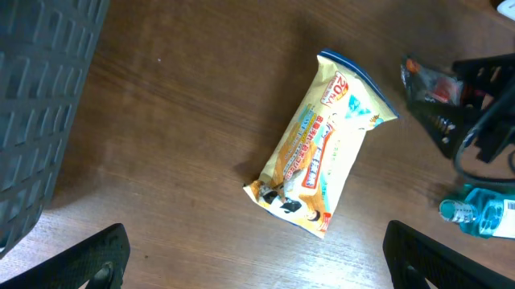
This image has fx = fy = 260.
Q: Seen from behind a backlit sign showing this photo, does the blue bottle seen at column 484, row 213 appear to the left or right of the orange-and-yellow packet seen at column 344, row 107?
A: left
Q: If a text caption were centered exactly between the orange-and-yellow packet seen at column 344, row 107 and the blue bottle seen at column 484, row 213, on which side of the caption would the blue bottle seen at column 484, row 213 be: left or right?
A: right
